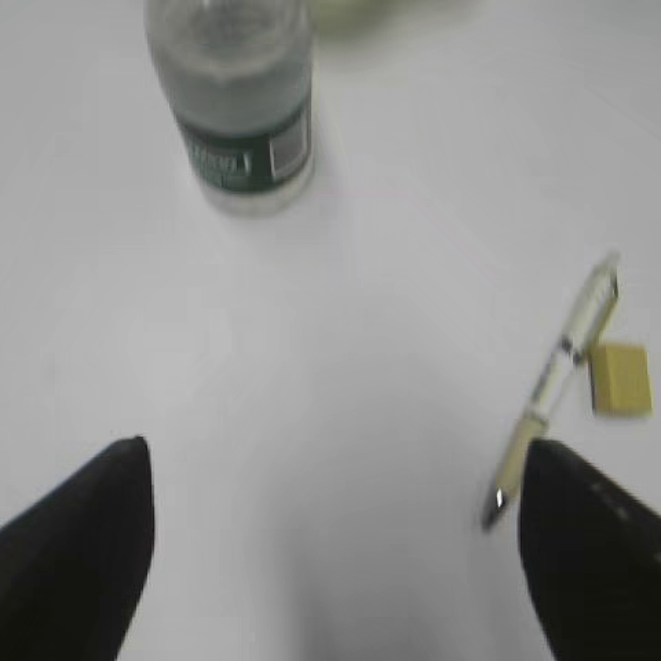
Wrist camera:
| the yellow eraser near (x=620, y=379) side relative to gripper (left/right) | Right |
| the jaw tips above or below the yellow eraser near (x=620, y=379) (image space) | Below |
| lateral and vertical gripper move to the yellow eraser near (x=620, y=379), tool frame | 12.5cm right; 5.8cm down |
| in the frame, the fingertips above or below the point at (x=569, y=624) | Above |
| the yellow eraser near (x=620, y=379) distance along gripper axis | 16.2cm |
